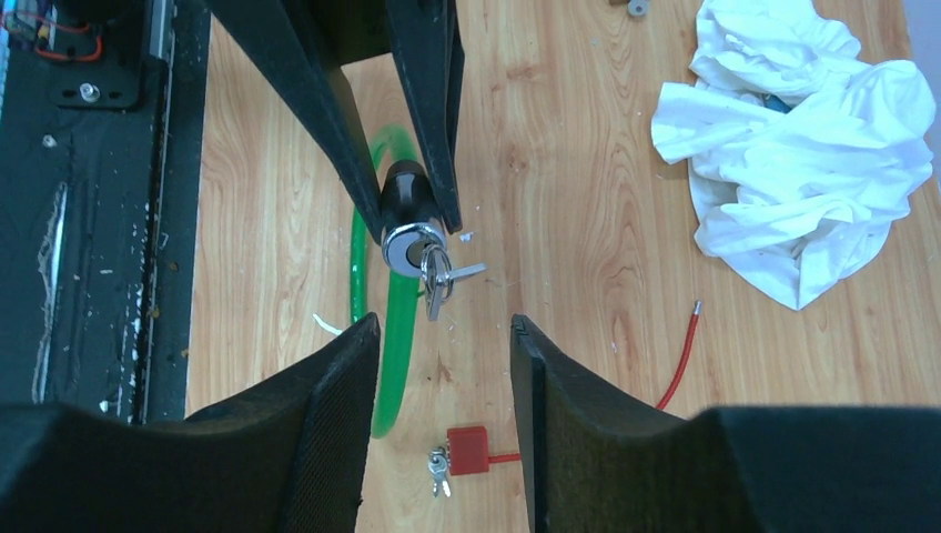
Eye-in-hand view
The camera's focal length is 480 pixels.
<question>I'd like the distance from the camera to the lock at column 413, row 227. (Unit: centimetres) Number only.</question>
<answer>15.4</answer>
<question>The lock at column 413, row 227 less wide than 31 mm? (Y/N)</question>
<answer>Y</answer>
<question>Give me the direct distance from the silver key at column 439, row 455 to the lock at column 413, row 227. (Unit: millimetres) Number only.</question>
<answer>281</answer>
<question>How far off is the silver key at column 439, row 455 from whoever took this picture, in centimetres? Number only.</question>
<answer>38.1</answer>
